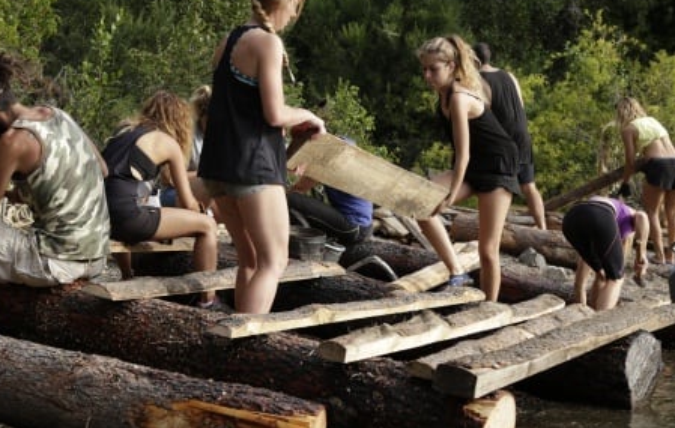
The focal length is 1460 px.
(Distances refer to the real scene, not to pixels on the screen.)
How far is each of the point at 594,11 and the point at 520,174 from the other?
384 inches

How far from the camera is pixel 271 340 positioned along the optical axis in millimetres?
7505

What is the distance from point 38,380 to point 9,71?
5.74 ft

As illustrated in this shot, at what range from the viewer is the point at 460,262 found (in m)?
10.8

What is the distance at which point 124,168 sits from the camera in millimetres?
9079

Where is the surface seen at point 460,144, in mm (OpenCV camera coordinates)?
(767, -431, 9151)

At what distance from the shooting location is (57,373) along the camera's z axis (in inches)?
269

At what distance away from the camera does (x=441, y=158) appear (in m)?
17.9

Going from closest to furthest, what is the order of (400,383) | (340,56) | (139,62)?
(400,383) < (139,62) < (340,56)

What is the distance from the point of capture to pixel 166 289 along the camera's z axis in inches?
321

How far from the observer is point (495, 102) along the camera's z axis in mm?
10458

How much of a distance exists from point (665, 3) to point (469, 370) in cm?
1757

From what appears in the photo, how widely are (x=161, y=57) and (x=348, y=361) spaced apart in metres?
9.50

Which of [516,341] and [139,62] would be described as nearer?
[516,341]

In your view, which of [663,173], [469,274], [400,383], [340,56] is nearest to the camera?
[400,383]

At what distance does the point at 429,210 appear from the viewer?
361 inches

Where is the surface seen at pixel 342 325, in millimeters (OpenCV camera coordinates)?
(28, 691, 9111)

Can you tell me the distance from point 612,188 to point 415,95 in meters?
4.07

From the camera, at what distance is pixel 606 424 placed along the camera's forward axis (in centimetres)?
822

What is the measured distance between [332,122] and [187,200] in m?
6.79

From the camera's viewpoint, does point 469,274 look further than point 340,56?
No

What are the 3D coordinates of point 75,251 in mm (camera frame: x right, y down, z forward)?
(-1450, 209, 8085)

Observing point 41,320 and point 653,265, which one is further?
point 653,265
